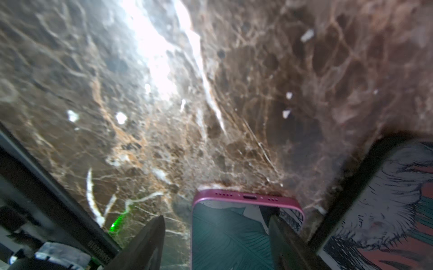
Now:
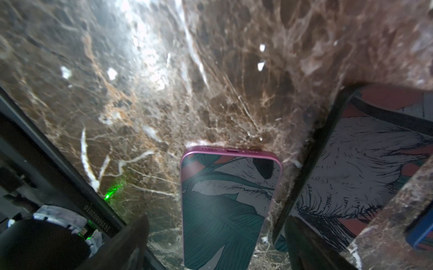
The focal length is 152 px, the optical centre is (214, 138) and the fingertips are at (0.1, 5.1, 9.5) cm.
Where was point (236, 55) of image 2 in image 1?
[259, 102]
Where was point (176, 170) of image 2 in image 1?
[186, 211]
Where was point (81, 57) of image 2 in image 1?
[88, 101]
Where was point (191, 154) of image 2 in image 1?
[204, 200]
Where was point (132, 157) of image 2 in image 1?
[139, 197]
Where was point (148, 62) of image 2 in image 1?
[161, 108]
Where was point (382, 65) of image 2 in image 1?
[430, 115]
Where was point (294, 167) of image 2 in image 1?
[317, 213]
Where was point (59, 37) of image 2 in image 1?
[66, 82]
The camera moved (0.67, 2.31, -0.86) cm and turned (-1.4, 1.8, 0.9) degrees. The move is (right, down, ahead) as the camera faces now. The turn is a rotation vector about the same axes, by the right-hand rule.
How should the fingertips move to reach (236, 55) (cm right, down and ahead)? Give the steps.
In image 1: (259, 102)
Lens distortion: small
With the camera's turn undone = (259, 102) rotated by (1.4, -1.8, -0.9) degrees = (254, 98)
Disparity in y = 98 − 55 = 43 px
Pixels from centre = 98 − 138 = -40 px
Depth = (focal length × move down − pixels from centre × move ahead) ÷ disparity = (152 × 2.31 − (-40) × (-0.86)) ÷ 43 = (351.12 − 34.4) ÷ 43 = 316.72 ÷ 43 = 7.4 cm
Right of the camera ≈ 1.1 cm
Down from the camera ≈ -3.8 cm
From the fingertips = (right, down, depth) − fingertips = (1.1, -3.8, 7.4) − (0.1, 5.1, 9.5) = (1.0, -8.9, -2.1) cm
Between the fingers? no
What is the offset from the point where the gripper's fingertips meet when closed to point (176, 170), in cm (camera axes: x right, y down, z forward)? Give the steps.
In image 1: (186, 211)
Lens distortion: small
With the camera's turn undone = (186, 211) rotated by (1.4, -1.8, -0.9) degrees = (182, 207)
Disparity in y = 207 − 170 = 37 px
Pixels from centre = 207 − 138 = 69 px
Depth = (focal length × move down − pixels from centre × move ahead) ÷ disparity = (152 × 2.31 − 69 × (-0.86)) ÷ 37 = (351.12 − (-59.34)) ÷ 37 = 410.46 ÷ 37 = 11.1 cm
Right of the camera = (x − centre x) × depth ÷ focal length = (176 − 214) × 11.1 ÷ 152 = -2.8 cm
Down from the camera = (y − centre y) × depth ÷ focal length = (170 − 138) × 11.1 ÷ 152 = 2.3 cm
From the fingertips = (right, down, depth) − fingertips = (-2.8, 2.3, 11.1) − (0.1, 5.1, 9.5) = (-2.9, -2.8, 1.6) cm
Between the fingers? no
